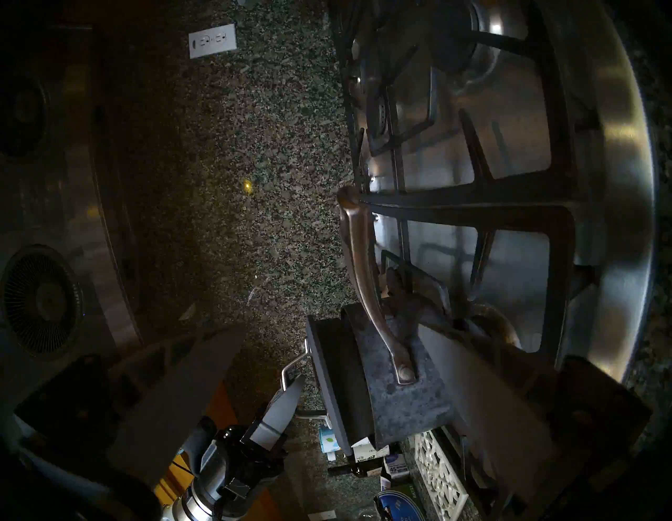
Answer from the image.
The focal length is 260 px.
Prompt: Hey, which is nearer the camera, the spot at pixel <470, 201> or the spot at pixel <186, 474>?
Response: the spot at pixel <470, 201>

Prompt: the depth at the spot at pixel <469, 33>?
Response: 14.2cm

Prompt: Estimate how far from the lens the spot at pixel <246, 158> is.
Response: 56.8cm

Prompt: Does the spot at pixel <263, 434> appear deeper in the image than the spot at pixel <319, 131>?
Response: no

Prompt: camera to the spot at pixel <431, 436> distance pls
Response: 36.5cm

Prompt: Could you work out the distance between the spot at pixel <246, 158> and the spot at pixel <470, 201>?
Response: 52.3cm

